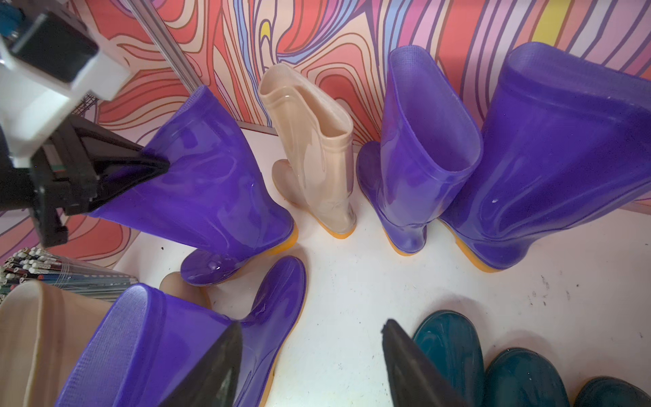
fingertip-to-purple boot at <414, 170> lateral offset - 9.0cm right.
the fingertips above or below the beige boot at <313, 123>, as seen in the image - Below.
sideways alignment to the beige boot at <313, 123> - 0.4cm left.
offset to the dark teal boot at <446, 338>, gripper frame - 17.4cm right, 19.6cm down, 13.4cm forward.
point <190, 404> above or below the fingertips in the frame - Below.
